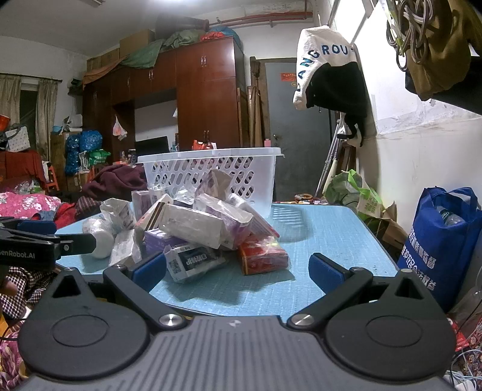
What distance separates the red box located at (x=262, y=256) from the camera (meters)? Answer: 0.224 meters
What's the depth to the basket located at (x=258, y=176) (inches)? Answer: 15.2 inches
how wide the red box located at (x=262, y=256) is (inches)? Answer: 1.9 inches
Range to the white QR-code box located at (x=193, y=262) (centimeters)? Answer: 20.9 centimeters
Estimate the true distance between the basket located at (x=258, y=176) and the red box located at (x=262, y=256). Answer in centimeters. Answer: 18.9 centimeters
